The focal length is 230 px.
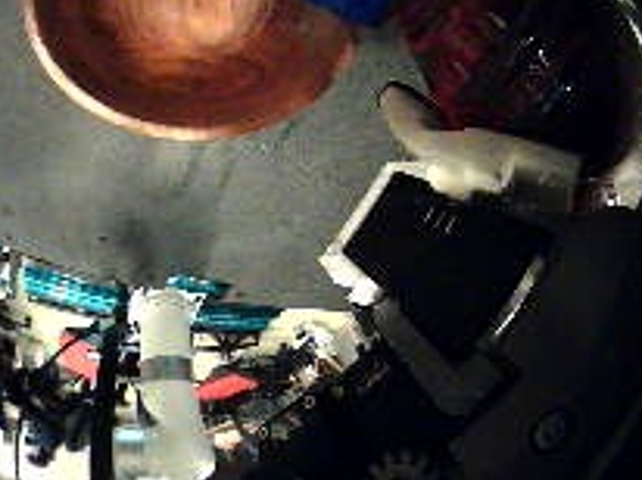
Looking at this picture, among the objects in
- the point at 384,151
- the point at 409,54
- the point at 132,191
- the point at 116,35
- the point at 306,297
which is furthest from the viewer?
the point at 306,297

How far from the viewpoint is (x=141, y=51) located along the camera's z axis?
0.09 m

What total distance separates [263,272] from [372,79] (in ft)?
0.92

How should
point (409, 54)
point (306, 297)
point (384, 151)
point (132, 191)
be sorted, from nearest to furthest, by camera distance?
point (132, 191), point (409, 54), point (384, 151), point (306, 297)

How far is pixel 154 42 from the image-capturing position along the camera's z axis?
0.321 feet

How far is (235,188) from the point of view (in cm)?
23.6

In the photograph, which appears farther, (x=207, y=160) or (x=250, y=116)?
(x=207, y=160)

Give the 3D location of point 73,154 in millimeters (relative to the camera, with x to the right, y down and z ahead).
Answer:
(-226, -74, 137)

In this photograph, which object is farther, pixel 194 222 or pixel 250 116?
pixel 194 222

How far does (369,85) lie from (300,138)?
0.09 m

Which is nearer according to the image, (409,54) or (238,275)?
(409,54)

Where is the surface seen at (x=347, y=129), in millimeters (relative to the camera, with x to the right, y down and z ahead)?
(33, -118, 247)

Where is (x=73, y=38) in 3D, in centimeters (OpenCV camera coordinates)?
(-11.9, -10.1, 5.0)

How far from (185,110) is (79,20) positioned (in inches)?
3.49

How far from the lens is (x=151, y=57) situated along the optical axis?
10.0 cm

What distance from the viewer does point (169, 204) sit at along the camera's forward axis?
21.6cm

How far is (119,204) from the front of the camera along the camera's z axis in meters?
0.19

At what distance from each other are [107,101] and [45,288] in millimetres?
520

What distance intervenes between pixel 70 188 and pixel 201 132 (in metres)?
0.20

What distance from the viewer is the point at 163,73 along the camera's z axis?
0.11 m

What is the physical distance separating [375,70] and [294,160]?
13.0 cm

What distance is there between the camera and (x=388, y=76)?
22.6 cm

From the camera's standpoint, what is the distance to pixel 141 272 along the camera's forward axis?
0.837 ft
